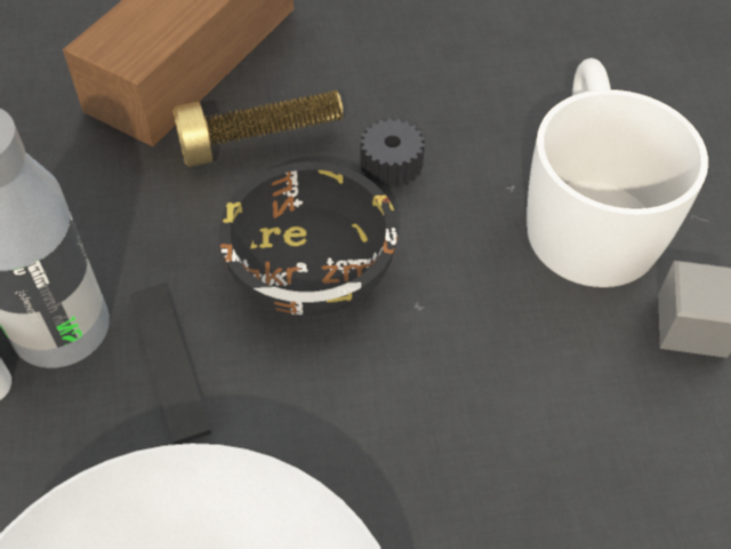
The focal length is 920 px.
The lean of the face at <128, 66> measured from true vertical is 90 deg.
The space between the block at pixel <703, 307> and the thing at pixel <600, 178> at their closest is 0.9 centimeters.
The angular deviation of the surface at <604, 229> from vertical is 2 deg.
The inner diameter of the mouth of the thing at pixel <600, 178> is 6.7 centimeters.
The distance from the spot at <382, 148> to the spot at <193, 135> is 9.1 centimeters.
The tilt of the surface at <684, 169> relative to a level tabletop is 88 deg.
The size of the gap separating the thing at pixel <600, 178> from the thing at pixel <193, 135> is 10.2 centimeters.
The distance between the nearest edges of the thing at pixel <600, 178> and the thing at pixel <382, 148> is 5.6 centimeters.
